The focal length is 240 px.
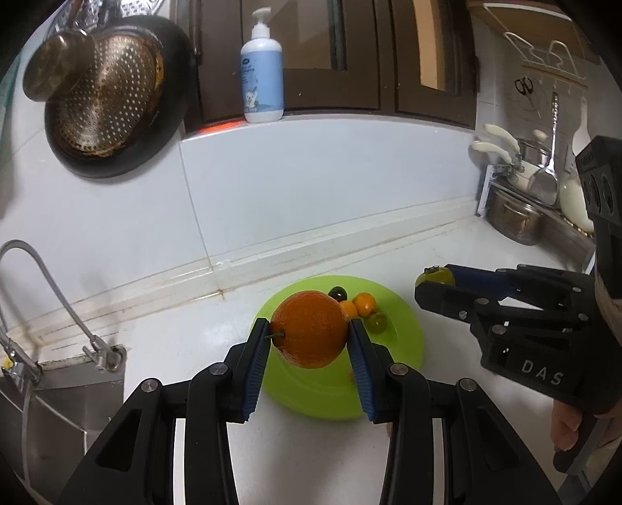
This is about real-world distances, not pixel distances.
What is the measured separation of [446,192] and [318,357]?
56.0cm

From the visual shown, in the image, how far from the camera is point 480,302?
0.095m

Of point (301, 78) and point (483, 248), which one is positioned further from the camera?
point (483, 248)

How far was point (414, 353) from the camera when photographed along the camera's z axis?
249 mm

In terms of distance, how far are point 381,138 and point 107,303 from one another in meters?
0.550

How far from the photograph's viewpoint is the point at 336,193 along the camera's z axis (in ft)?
1.263

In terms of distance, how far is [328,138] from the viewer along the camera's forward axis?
0.324 meters

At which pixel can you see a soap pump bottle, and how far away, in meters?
[262, 73], 0.238 meters

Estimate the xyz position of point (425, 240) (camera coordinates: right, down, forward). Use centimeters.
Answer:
(26.0, -5.1, 48.0)

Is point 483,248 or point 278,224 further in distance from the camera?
point 483,248

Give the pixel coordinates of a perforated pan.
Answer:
(105, 101)

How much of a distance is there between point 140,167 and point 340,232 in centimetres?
34.2

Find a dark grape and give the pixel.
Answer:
(337, 292)

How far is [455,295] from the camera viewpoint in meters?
0.110

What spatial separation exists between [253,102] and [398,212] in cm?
34.8

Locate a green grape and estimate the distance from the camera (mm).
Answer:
(376,321), 283 mm

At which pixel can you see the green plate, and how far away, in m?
(400,330), 0.283 m

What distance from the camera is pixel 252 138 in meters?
0.283

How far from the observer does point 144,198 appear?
261 millimetres

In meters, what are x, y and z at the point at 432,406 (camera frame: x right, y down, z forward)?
(0.041, 0.048, 0.061)

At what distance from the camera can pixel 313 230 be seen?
1.331 feet
